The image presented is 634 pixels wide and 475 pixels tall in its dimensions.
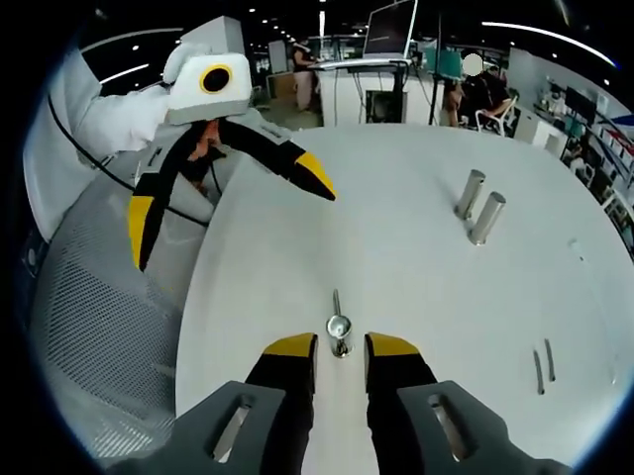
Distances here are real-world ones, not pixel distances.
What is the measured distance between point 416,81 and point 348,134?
1786 millimetres

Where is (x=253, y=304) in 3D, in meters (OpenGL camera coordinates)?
(-0.072, -0.058, -0.181)

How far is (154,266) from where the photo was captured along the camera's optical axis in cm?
18.8

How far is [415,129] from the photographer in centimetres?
43.7

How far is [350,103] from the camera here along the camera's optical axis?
175.3 centimetres

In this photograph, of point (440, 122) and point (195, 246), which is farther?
point (440, 122)

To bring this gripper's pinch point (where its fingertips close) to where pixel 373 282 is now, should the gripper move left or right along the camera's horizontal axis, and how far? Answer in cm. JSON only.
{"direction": "right", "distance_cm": 3.6}

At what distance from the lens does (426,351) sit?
140 mm

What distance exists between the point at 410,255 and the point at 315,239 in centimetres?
10.2

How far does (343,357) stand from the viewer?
145 mm

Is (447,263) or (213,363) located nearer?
(213,363)

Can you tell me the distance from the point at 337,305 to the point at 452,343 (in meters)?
0.107

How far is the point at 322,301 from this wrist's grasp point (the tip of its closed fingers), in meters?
0.056

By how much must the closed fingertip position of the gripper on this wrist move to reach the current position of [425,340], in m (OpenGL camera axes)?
(0.074, -0.020, -0.021)

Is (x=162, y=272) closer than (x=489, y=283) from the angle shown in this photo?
No

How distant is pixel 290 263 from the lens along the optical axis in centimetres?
20.8

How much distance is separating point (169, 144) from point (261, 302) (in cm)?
16.1

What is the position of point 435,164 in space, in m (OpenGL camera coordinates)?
(0.185, 0.136, -0.319)

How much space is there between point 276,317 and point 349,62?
0.589 m

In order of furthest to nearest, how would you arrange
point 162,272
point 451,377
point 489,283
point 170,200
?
point 170,200 > point 162,272 > point 489,283 > point 451,377

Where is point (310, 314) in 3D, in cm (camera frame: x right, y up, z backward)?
(-1.7, -6.2, -17.2)

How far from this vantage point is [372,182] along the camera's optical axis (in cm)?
28.8

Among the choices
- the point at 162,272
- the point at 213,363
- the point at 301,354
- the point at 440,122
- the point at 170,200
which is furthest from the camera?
the point at 440,122

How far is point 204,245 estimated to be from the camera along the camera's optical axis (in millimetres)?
236

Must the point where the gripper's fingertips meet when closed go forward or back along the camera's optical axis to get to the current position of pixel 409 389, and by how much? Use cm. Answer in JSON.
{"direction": "back", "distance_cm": 6.8}

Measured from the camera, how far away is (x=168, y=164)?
0.118 metres

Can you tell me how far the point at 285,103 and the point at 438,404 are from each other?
5078 millimetres
